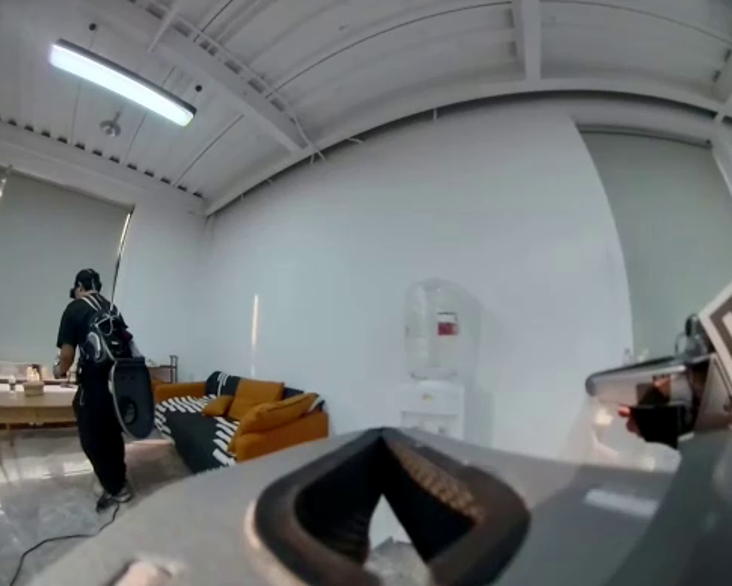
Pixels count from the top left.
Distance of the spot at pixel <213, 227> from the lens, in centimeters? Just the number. 317.1
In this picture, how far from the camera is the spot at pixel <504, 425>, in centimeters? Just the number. 101.5
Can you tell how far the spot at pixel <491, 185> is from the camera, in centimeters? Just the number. 132.4
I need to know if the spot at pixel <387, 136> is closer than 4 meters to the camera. Yep.
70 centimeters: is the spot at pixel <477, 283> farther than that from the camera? Yep.
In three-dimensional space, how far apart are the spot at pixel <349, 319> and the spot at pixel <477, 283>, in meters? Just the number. 0.892
